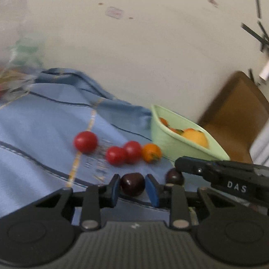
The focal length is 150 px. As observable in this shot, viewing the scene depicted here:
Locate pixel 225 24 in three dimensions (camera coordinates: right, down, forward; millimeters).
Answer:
(248, -307, 287)

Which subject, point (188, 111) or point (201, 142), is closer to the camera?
point (201, 142)

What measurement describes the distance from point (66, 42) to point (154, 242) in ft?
1.255

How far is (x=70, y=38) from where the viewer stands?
0.920 ft

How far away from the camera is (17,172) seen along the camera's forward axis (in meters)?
0.116

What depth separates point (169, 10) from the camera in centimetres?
26.9

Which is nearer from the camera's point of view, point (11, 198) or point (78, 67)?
point (11, 198)

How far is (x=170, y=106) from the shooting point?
1.384 feet

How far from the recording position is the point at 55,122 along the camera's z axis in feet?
0.704

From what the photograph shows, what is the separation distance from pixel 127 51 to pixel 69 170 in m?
0.292

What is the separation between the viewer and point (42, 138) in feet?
0.572

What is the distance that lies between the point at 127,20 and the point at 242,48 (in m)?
0.346

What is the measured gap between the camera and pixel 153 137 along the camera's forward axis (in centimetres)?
28.9

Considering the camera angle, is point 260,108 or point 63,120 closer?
point 63,120

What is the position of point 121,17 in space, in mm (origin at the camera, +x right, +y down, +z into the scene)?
(-30, -263, 271)

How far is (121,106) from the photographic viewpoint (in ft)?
1.188

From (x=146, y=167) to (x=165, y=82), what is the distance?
9.79 inches
